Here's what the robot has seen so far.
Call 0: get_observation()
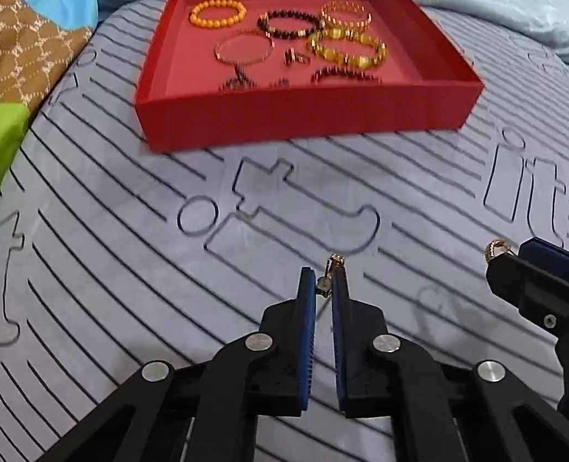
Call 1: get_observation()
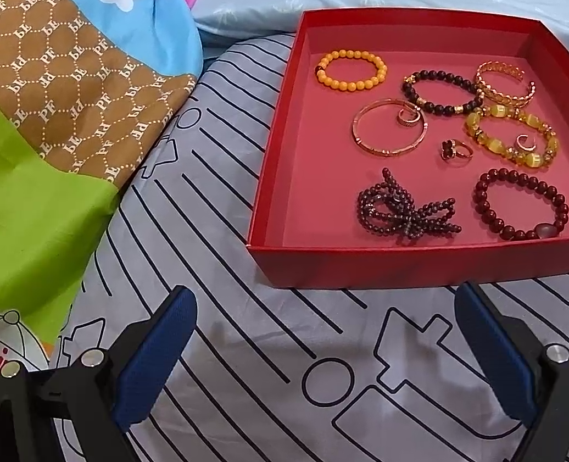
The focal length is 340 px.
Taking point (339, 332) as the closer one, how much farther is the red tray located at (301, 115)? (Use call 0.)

Approx. 116 mm

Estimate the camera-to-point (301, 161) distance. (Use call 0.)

Approx. 219 mm

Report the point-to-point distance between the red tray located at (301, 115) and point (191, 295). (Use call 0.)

Approx. 127 mm

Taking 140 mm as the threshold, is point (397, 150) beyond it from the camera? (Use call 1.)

Yes

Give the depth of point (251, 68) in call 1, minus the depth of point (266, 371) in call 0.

227 mm

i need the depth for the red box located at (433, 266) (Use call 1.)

Approx. 142 mm

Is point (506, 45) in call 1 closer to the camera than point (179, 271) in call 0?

No

